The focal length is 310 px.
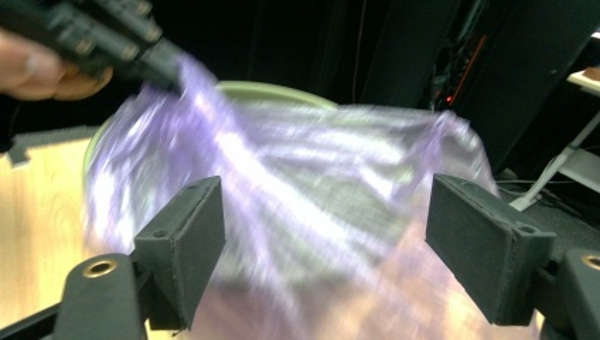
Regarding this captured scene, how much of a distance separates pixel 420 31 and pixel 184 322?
1590 mm

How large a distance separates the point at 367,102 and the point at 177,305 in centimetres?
170.2

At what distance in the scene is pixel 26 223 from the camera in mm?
362

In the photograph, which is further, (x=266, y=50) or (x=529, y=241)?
(x=266, y=50)

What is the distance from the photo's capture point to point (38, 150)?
46.2cm

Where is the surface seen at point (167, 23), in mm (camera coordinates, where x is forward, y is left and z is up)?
(1218, 523, 584)

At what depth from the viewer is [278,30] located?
1.456 metres

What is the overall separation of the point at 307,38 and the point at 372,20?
0.324 m

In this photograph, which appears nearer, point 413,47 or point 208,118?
point 208,118

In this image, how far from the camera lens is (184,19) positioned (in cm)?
123.7

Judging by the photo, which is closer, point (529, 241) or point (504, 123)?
point (529, 241)

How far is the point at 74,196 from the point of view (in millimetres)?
405

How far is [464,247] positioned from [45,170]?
21.03 inches

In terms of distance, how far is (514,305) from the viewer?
0.070 metres

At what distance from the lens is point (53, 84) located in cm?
17.2

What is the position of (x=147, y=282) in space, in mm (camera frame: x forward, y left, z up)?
(64, 32, -24)

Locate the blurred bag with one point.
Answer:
[297, 176]

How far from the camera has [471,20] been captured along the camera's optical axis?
173.7 centimetres
